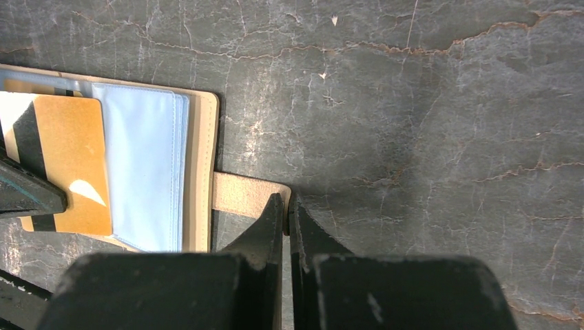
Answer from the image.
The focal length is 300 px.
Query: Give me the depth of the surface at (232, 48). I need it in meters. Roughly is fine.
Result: Roughly 0.15 meters.
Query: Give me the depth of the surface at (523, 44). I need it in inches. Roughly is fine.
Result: Roughly 5 inches.
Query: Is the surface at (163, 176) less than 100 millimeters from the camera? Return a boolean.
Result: False
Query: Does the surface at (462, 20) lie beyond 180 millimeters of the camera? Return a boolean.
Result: False
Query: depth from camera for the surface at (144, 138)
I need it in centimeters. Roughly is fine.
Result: Roughly 16 centimeters.
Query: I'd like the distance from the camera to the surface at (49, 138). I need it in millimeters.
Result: Roughly 171 millimeters.
